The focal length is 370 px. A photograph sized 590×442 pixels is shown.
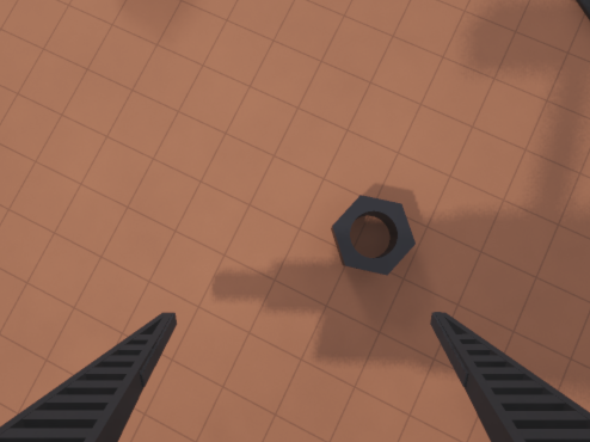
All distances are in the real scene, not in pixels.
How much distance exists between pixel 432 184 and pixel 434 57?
0.07m

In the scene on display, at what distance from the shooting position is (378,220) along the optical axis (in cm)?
17.7

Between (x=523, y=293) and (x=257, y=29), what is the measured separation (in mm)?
186

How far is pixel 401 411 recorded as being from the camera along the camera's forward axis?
0.548ft

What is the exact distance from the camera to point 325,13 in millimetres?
190

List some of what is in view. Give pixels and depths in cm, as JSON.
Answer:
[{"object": "nut", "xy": [393, 225], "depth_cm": 16.3}]

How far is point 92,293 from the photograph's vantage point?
181 mm

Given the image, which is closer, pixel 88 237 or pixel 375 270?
pixel 375 270

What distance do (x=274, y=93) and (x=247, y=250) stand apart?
0.08 meters

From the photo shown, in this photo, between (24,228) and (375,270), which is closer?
(375,270)

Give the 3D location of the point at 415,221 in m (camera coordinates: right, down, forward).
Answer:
(0.058, 0.000, 0.176)

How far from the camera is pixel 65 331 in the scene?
0.589 ft

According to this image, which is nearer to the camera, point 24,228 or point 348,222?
point 348,222

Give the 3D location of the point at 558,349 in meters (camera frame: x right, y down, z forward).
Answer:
(0.121, 0.059, 0.166)

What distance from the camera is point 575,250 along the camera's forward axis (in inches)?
6.71

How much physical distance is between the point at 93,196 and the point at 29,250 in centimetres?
4.1

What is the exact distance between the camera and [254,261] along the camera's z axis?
0.18 m

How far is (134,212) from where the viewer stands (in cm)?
18.4
